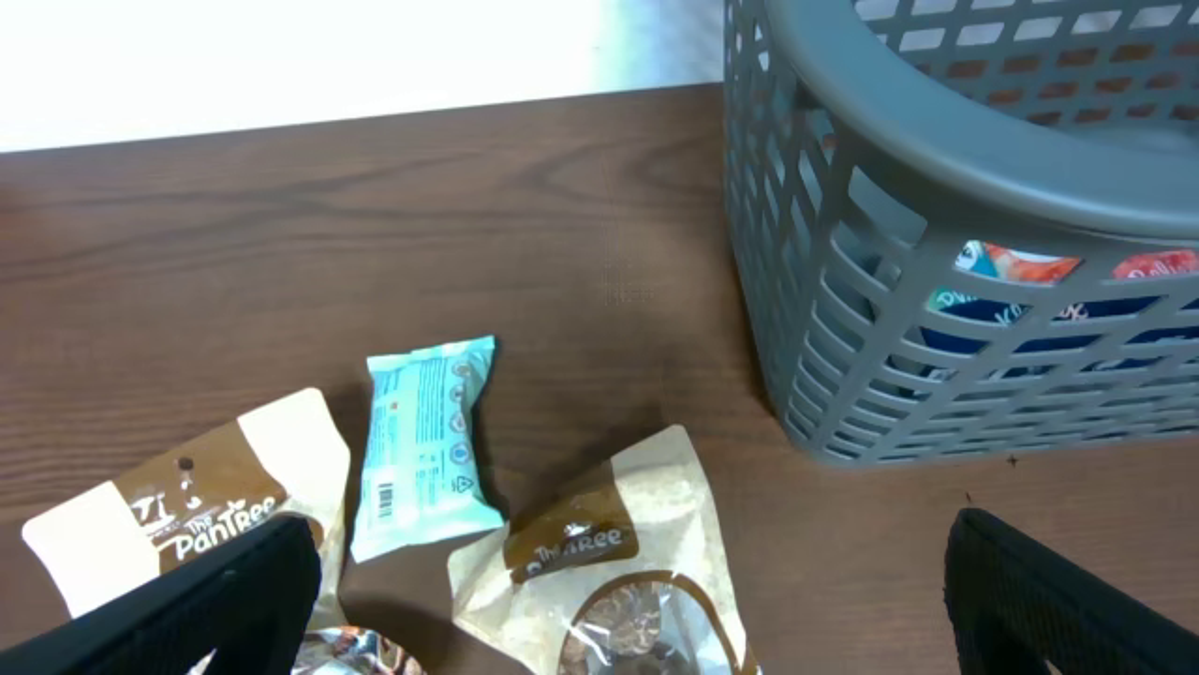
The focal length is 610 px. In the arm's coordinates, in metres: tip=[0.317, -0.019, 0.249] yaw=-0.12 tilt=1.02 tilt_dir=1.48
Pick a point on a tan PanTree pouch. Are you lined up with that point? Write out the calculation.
Tan PanTree pouch: pixel (592, 587)
Going straight down, the gripper lands at: (626, 670)
Error right in the picture: about -0.015 m
Error up in the picture: about 0.032 m
Picture right, in the arm's axes = (cos(yaw), sin(yaw)) = (cos(-0.12), sin(-0.12)) = (0.993, -0.120)
Picture up, in the arm's axes = (-sin(yaw), cos(yaw)) = (0.120, 0.993)
Move = error right * picture right + error up * picture up = -0.015 * (0.993, -0.120) + 0.032 * (0.120, 0.993) = (-0.011, 0.034) m
Goal = tip + move = (0.317, -0.019) + (-0.011, 0.034) = (0.306, 0.015) m
Distance to move = sqrt((-0.011)^2 + 0.034^2) = 0.036 m
Lined up (within 0.02 m)? 0.036 >= 0.02, so no
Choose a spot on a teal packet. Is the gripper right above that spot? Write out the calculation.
Teal packet: pixel (422, 505)
Going straight down, the gripper lands at: (626, 670)
Error right in the picture: about -0.112 m
Error up in the picture: about 0.079 m
Picture right, in the arm's axes = (cos(yaw), sin(yaw)) = (cos(-0.12), sin(-0.12)) = (0.993, -0.120)
Picture up, in the arm's axes = (-sin(yaw), cos(yaw)) = (0.120, 0.993)
Move = error right * picture right + error up * picture up = -0.112 * (0.993, -0.120) + 0.079 * (0.120, 0.993) = (-0.102, 0.092) m
Goal = tip + move = (0.317, -0.019) + (-0.102, 0.092) = (0.215, 0.073) m
Distance to move = sqrt((-0.102)^2 + 0.092^2) = 0.137 m
Lined up (within 0.02 m)? 0.137 >= 0.02, so no
